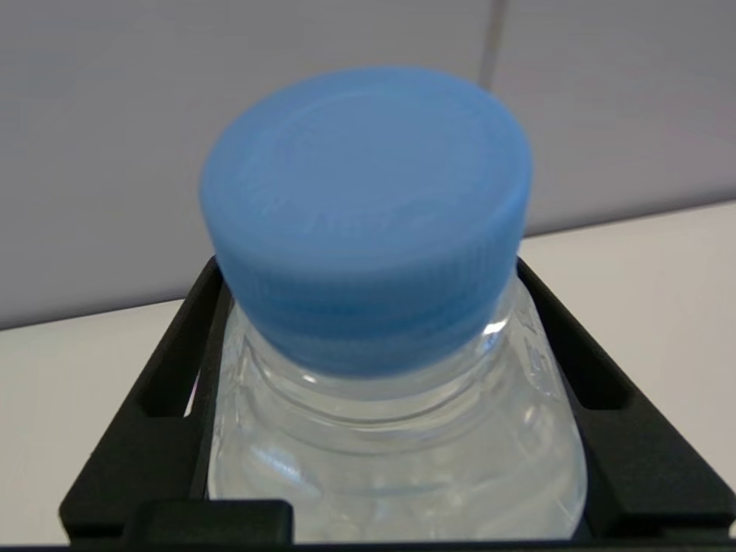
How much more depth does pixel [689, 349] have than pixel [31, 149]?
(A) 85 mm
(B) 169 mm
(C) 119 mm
(A)
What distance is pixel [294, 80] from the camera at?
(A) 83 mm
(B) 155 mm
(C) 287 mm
(C)
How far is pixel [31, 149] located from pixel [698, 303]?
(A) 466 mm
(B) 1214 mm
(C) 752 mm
(A)
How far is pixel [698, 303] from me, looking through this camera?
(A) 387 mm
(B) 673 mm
(A)
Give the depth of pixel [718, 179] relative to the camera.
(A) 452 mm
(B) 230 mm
(A)
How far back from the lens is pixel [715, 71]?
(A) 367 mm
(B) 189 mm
(A)
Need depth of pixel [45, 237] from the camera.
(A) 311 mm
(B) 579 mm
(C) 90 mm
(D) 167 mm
(A)
